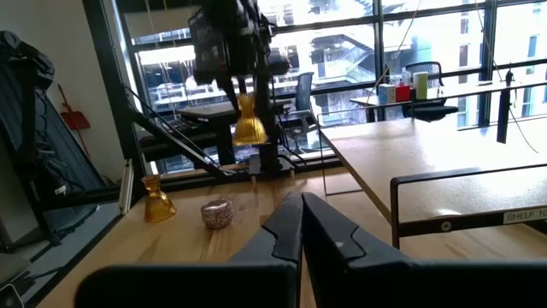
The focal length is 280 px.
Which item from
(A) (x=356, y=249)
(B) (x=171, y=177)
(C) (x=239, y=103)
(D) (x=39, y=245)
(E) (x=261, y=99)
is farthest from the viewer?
(D) (x=39, y=245)

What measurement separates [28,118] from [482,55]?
14.724ft

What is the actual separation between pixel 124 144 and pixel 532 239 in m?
0.846

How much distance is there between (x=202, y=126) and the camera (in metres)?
1.274

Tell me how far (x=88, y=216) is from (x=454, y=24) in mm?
4917

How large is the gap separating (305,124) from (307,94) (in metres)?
0.376

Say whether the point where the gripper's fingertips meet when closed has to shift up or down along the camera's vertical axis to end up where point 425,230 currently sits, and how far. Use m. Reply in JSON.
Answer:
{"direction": "down", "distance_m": 0.039}

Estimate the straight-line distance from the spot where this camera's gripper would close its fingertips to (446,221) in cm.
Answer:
15.0

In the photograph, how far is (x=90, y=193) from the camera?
0.769m

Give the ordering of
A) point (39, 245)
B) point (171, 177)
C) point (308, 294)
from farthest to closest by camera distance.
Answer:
point (39, 245)
point (171, 177)
point (308, 294)

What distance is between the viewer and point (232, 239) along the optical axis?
1.596ft

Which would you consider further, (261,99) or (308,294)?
(261,99)

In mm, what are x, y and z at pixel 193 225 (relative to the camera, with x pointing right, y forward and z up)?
(-173, 554, -144)

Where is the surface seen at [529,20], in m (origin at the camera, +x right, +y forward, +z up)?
(3.139, 3.440, 1.675)

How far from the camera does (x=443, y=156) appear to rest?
0.330 metres

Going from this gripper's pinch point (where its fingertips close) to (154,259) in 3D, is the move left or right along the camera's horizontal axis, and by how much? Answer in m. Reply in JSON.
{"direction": "left", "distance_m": 0.218}

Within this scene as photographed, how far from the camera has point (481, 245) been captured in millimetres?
384

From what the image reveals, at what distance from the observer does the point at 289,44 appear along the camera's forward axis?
11.409ft

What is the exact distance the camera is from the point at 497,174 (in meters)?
0.222

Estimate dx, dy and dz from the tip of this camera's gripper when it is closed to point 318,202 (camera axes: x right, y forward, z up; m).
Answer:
(0.003, -0.016, 0.002)

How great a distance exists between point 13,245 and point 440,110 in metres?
4.185

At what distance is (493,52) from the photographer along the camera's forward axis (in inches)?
137.99

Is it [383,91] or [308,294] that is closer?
[308,294]

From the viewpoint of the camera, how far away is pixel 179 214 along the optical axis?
0.615 meters

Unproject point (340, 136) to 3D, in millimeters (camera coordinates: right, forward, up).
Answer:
(112, 507, 31)

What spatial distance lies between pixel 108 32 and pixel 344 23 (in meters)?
3.329

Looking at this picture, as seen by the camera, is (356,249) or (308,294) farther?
(308,294)
